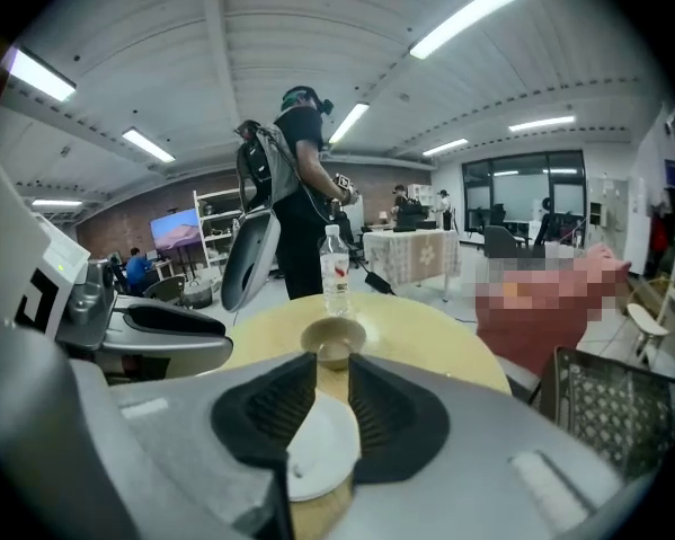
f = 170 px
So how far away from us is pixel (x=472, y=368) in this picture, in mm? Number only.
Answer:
212
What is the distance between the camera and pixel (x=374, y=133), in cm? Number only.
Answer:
309
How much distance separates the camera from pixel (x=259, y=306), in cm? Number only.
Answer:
209
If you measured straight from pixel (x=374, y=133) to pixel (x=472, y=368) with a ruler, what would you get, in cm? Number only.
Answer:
431
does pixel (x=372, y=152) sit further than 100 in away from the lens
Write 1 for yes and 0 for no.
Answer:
1
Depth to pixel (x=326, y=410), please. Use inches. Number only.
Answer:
8
